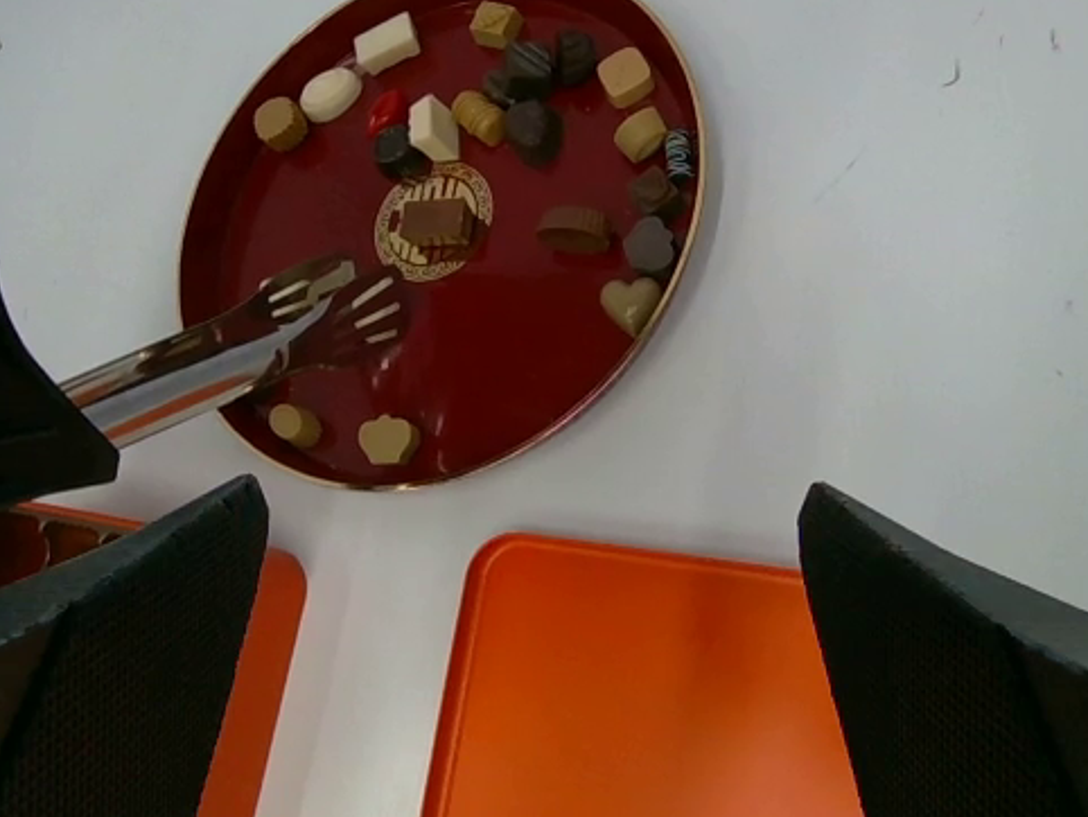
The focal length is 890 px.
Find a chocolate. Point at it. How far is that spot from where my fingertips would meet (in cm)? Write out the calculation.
Where the fingertips would meet: pixel (528, 500), depth ≈ 14.9 cm
Chocolate: pixel (533, 125), depth ≈ 44.5 cm
Forward = object depth - fingertip depth = 44.5 - 14.9 = 29.6 cm
Right of the fingertips ≈ -0.3 cm
Down from the fingertips ≈ -15.3 cm
Straight-line distance = sqrt(forward^2 + right^2 + down^2) = sqrt(29.6^2 + (-0.3)^2 + (-15.3)^2) = 33.3 cm
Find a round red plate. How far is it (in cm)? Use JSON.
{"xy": [509, 348], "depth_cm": 43.1}
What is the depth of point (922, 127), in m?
0.392
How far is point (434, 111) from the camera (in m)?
0.462
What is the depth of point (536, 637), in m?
0.387
